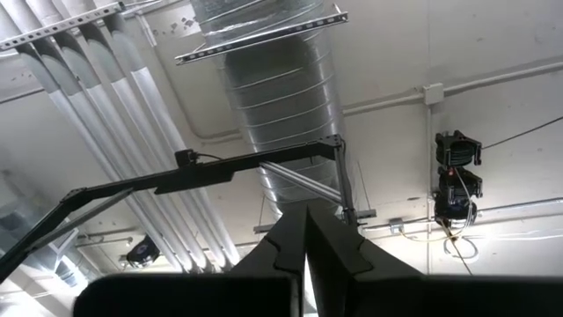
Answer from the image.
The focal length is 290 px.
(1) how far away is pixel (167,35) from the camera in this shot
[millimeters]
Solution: 1784 millimeters
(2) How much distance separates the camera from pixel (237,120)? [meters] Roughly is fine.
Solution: 1.63 meters
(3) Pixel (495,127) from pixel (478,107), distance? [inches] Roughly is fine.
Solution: 9 inches
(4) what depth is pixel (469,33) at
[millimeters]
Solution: 1773 millimeters
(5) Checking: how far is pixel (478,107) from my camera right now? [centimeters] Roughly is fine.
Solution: 204 centimeters
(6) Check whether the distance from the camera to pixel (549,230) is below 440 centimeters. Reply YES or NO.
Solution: YES
